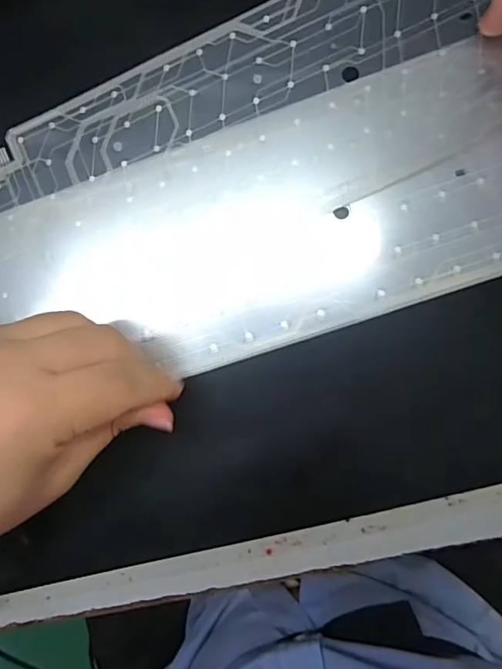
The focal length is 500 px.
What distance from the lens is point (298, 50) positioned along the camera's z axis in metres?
0.252

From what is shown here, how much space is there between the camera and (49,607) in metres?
0.261

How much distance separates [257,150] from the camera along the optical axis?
0.827 feet

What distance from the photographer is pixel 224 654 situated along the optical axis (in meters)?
0.407

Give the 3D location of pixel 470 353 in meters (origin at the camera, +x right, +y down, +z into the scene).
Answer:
(0.107, 0.009, 0.259)

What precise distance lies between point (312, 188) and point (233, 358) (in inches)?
3.70

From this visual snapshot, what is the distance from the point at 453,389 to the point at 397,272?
6.6cm

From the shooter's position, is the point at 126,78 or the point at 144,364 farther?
the point at 126,78

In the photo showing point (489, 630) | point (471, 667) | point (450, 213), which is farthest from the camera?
point (489, 630)

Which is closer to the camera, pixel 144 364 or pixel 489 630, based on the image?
pixel 144 364

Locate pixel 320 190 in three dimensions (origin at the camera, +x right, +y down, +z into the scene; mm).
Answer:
(33, -72, 250)

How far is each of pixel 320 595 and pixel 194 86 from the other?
0.385 meters

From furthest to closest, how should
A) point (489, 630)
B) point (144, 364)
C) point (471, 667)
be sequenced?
1. point (489, 630)
2. point (471, 667)
3. point (144, 364)

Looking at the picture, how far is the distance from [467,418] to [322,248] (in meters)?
0.111

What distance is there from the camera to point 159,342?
0.832 ft

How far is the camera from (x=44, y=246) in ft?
0.843

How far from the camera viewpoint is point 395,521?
0.838 feet

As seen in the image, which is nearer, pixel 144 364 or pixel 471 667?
pixel 144 364

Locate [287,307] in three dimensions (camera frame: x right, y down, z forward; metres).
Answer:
(0.017, -0.014, 0.252)

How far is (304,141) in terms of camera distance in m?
0.251

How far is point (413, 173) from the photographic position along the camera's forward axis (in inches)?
9.86

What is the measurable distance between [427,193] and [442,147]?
23mm

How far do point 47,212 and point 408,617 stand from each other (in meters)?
0.384
